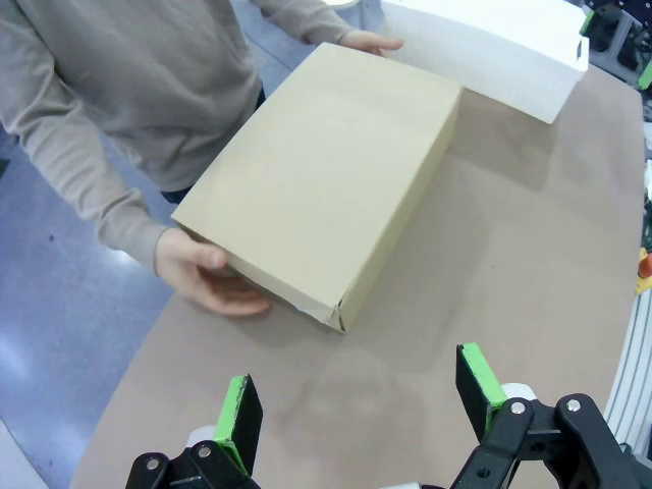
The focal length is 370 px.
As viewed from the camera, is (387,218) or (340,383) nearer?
(387,218)

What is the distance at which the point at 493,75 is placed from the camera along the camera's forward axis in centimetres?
51.9

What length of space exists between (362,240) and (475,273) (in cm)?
19.0

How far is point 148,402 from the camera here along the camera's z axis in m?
0.42

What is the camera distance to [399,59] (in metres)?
0.60

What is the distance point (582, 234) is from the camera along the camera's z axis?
457 millimetres

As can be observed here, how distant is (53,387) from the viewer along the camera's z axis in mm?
1371

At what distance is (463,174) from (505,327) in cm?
22.9

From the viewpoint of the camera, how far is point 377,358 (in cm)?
42.5

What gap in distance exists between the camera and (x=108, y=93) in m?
0.42

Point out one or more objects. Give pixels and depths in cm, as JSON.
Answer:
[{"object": "box", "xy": [326, 173], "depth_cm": 38.8}]

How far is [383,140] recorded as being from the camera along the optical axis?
40.1 cm

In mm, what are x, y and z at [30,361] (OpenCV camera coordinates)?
(-1569, 578, 1430)

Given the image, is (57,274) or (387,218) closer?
(387,218)

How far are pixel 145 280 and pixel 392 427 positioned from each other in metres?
1.46

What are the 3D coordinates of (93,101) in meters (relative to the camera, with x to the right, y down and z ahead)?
(-0.339, -0.216, 0.428)

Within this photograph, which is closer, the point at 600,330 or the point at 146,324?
the point at 600,330

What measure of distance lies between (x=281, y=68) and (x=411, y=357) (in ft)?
6.26
